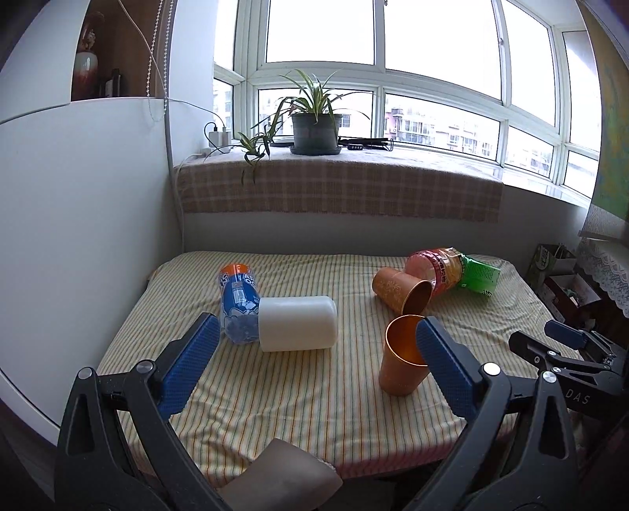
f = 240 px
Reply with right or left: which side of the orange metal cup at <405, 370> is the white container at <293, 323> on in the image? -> Left
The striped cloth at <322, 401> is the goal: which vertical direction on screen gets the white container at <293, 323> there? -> Down
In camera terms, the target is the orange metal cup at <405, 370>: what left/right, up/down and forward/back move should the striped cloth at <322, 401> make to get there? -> Right 8.0 centimetres, up 5.6 centimetres, back 3.3 centimetres
